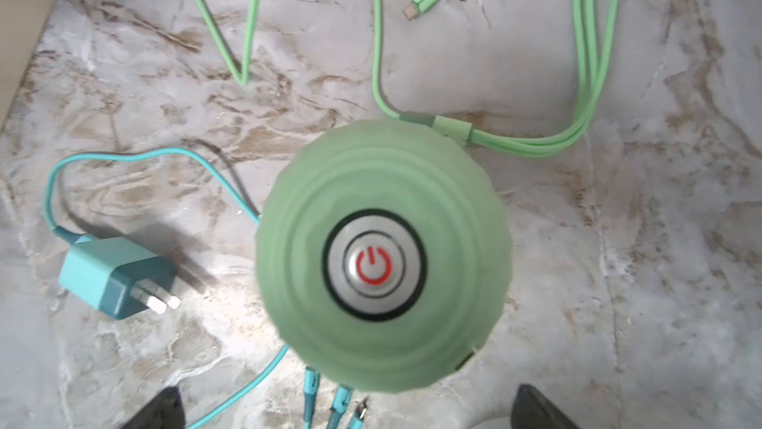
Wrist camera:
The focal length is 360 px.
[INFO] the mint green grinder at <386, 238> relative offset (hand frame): Right: 0.01 metres, up: 0.04 metres, forward: 0.02 metres.
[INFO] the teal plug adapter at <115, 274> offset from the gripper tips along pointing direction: 0.09 metres.
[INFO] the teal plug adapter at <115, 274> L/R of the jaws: Left.
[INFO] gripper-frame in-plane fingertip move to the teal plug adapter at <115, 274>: Left: 0.13 metres, down: 0.03 metres.
